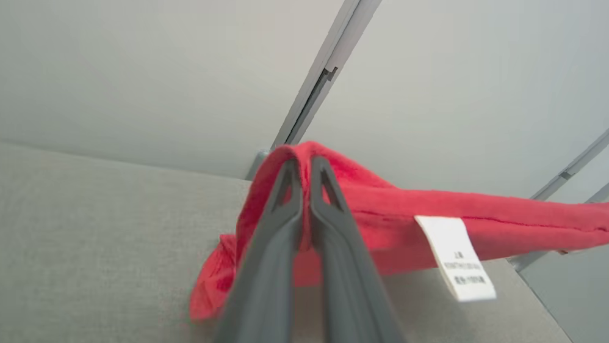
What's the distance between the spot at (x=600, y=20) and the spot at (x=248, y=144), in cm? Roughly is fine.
95 centimetres.
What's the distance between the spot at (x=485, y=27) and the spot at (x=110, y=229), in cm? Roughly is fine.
80 centimetres.
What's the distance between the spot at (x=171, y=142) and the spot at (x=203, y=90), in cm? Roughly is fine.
15 centimetres.
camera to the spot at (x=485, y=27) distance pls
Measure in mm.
644 millimetres.
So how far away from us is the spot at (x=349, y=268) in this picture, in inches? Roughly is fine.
3 inches.
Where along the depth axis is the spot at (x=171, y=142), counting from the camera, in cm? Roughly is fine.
67 centimetres.
